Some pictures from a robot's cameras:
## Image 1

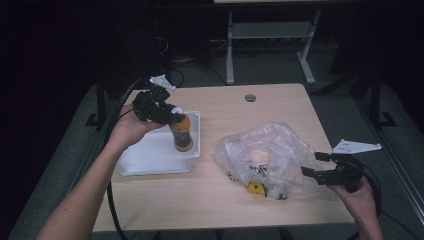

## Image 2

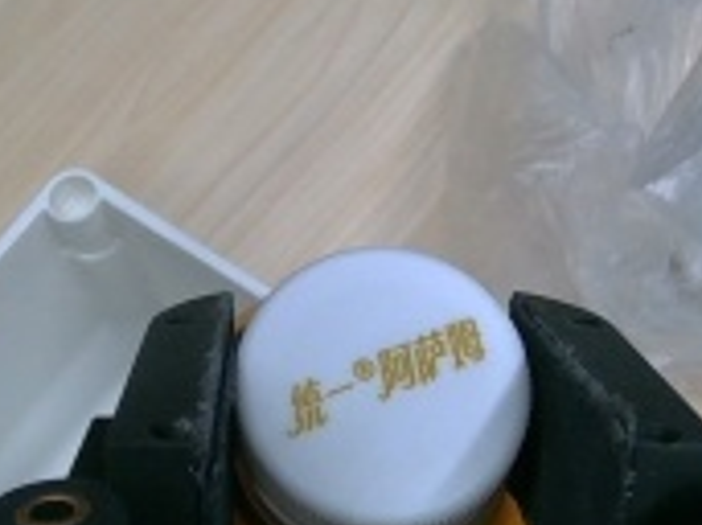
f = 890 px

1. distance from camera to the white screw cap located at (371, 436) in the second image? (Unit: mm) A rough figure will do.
87mm, roughly.
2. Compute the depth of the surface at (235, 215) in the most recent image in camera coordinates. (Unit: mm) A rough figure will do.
The camera is 370mm from the surface at (235, 215) in the most recent image.
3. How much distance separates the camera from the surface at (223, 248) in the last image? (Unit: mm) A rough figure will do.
It's roughly 364mm from the lens.
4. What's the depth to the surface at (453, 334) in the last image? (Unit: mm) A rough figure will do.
Estimated at 93mm.
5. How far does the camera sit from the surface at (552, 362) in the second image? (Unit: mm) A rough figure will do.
Around 92mm.
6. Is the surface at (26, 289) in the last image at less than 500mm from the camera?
Yep.
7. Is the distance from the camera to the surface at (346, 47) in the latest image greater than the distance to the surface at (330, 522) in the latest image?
Yep.
